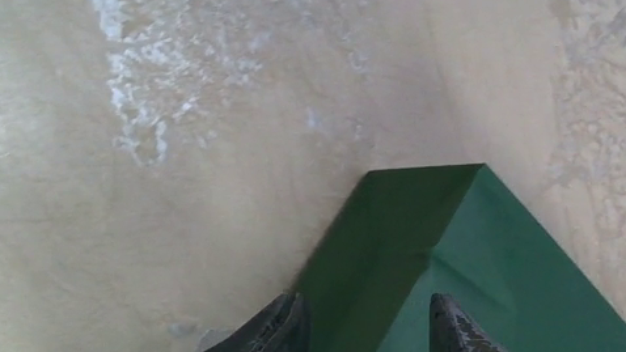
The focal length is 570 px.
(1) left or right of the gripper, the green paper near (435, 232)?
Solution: Going by the photo, right.
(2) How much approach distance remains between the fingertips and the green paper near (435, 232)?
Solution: Still 5cm.
